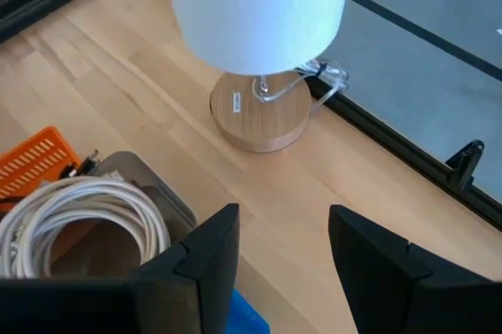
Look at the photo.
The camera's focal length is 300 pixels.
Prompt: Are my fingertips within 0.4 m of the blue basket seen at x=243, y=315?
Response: yes

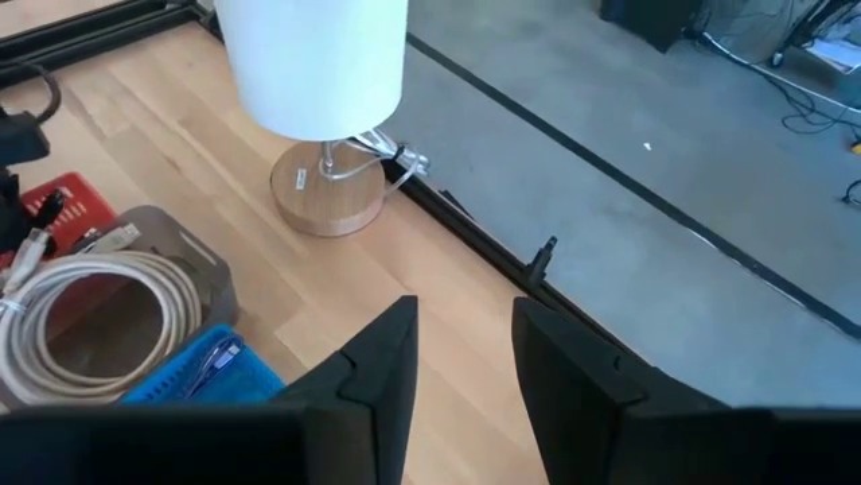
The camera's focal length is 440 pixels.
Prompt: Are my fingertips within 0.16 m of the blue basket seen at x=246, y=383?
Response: no

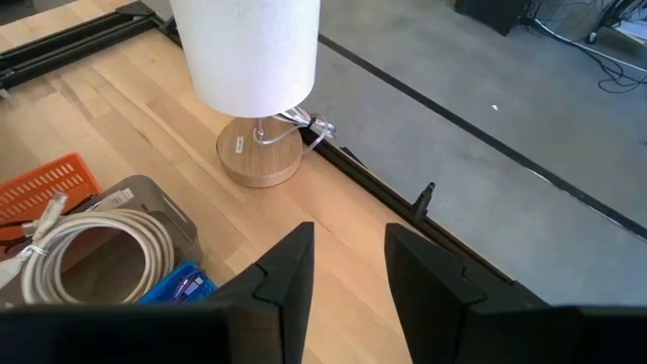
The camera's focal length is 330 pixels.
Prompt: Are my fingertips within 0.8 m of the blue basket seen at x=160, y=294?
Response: yes

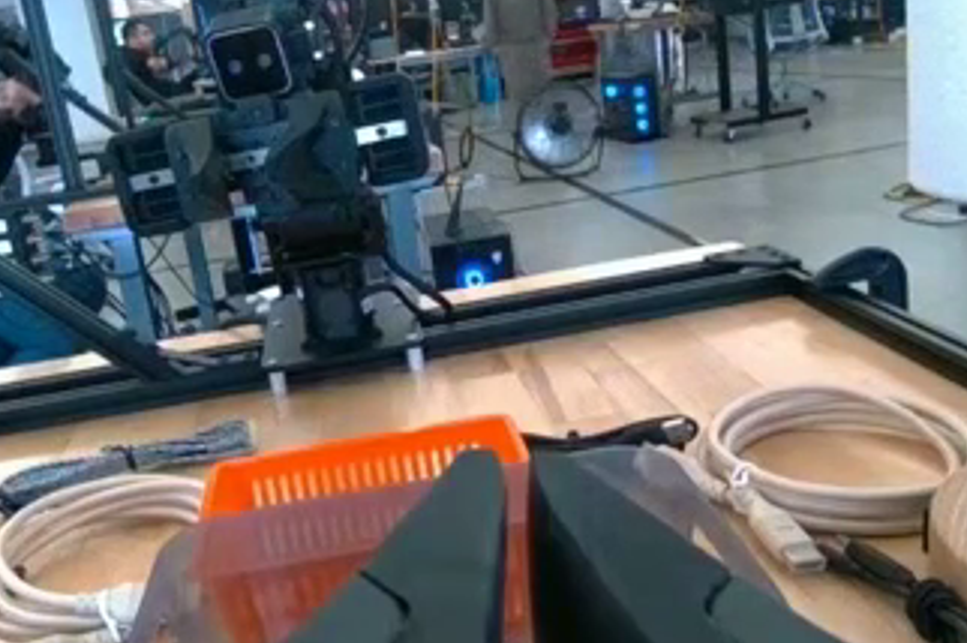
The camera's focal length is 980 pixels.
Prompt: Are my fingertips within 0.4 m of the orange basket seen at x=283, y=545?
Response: yes

